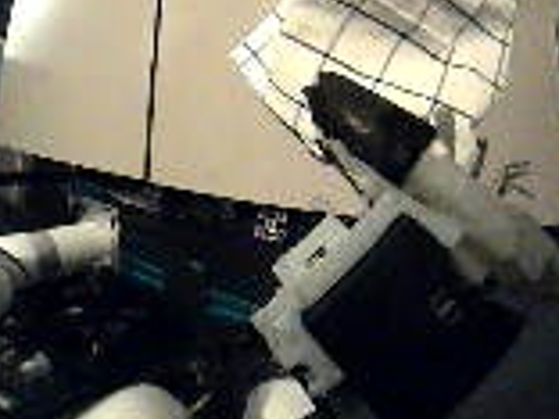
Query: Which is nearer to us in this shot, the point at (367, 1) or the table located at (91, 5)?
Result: The point at (367, 1) is closest.
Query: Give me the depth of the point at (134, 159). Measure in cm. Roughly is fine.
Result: Its depth is about 39 cm.
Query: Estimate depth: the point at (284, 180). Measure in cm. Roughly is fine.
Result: Its depth is about 32 cm.
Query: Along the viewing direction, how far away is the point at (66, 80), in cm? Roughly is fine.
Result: That's 42 cm.
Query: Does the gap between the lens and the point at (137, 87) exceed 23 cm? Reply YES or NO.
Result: YES
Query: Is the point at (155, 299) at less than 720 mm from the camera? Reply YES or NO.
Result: YES
